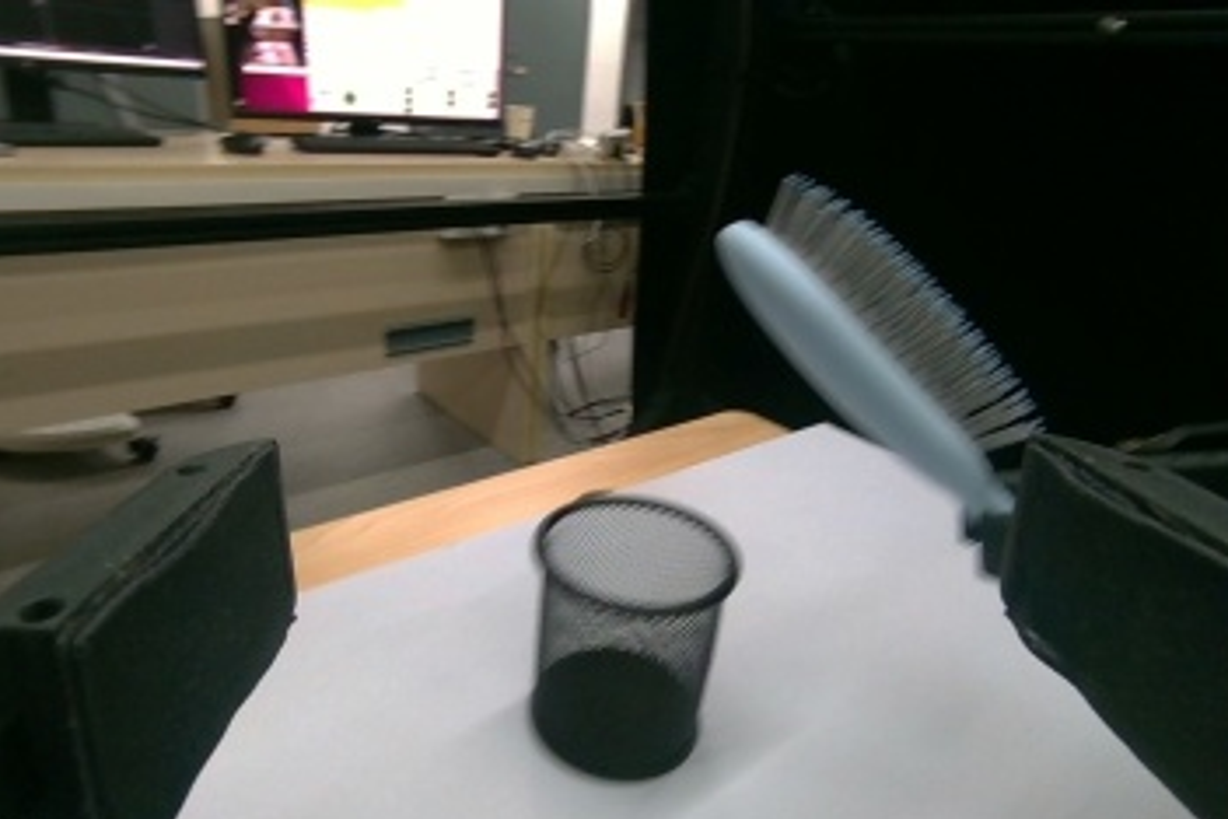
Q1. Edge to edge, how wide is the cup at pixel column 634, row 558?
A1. 2.9 in.

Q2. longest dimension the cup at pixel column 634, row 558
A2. 4.9 in.

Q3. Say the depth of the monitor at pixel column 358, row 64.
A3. 64.0 in.

